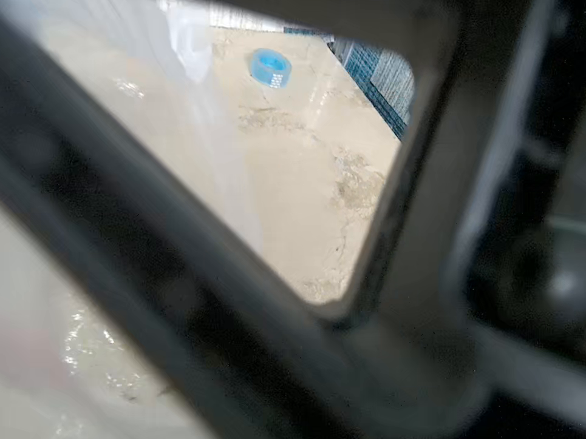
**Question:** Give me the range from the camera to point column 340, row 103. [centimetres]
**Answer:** 56.7 centimetres

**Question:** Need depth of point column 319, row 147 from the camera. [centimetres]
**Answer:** 49.5 centimetres

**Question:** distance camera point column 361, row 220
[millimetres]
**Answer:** 435 millimetres

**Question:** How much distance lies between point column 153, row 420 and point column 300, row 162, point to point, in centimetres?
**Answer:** 28.3 centimetres

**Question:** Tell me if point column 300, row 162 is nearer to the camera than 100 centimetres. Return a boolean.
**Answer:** true

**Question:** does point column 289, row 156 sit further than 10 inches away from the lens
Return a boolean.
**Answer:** true

